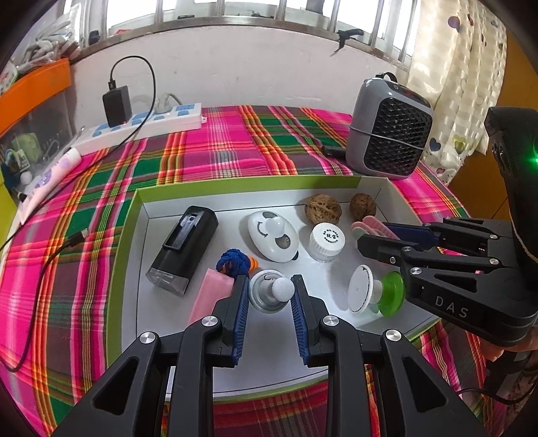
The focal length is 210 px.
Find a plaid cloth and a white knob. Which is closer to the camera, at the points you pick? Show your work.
Plaid cloth: at (239, 140), depth ≈ 27.2 cm
White knob: at (282, 288), depth ≈ 9.7 cm
Comparison: 9.7 < 27.2
Closer: white knob
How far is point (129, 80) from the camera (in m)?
0.295
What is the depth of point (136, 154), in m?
0.232
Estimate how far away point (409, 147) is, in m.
0.206
